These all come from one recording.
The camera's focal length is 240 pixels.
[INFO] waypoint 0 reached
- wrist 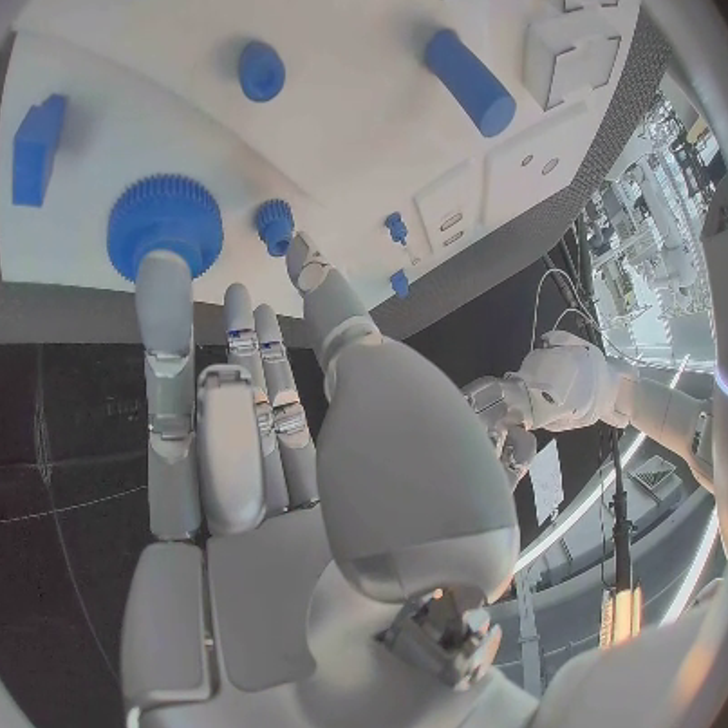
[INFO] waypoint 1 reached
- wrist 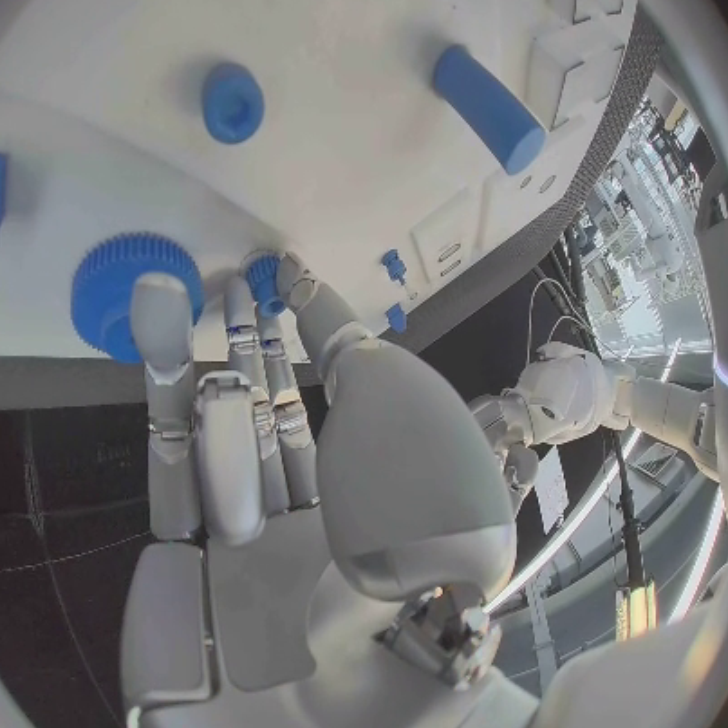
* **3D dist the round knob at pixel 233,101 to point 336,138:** 5.5 centimetres
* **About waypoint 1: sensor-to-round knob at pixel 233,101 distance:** 3.4 centimetres
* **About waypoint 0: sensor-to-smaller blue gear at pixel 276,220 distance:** 12.0 centimetres
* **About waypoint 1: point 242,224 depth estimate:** 9.0 centimetres
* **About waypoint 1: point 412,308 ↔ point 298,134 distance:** 27.1 centimetres
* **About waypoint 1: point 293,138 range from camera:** 6.9 centimetres
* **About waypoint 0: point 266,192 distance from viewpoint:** 11.2 centimetres
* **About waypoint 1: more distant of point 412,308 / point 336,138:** point 412,308
